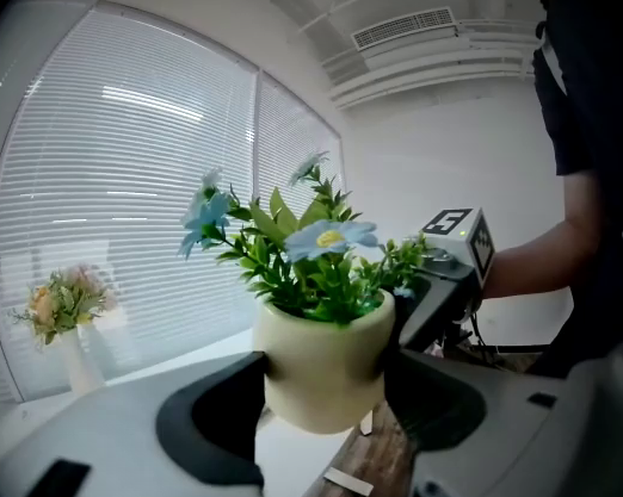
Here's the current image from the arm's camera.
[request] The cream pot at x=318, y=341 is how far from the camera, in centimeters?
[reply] The camera is 6.9 cm from the cream pot at x=318, y=341.
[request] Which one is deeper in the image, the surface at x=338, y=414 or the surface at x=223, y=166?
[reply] That would be the surface at x=223, y=166.
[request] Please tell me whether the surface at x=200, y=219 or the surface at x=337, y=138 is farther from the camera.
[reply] The surface at x=337, y=138 is more distant.
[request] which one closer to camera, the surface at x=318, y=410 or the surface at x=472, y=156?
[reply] It looks like the surface at x=318, y=410 is nearer.
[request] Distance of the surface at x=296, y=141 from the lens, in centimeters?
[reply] 116.8 cm, roughly.
